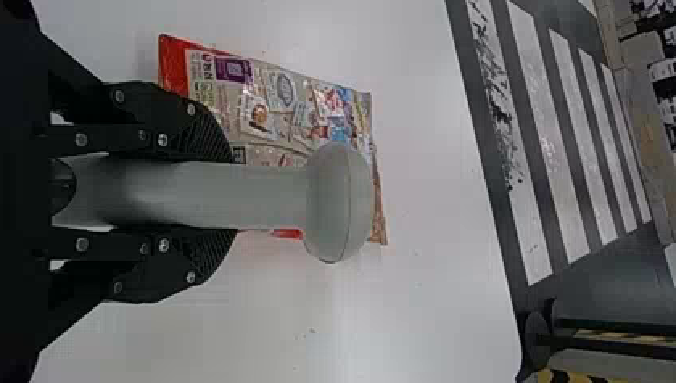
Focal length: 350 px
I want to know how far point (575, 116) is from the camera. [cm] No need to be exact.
About 350 cm.
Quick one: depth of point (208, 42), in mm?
Close to 322 mm.
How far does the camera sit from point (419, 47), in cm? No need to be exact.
About 54 cm.
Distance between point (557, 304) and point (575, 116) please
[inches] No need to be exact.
About 84 in.
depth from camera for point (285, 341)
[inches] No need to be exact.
About 12 in.
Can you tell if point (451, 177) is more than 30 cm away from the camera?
yes
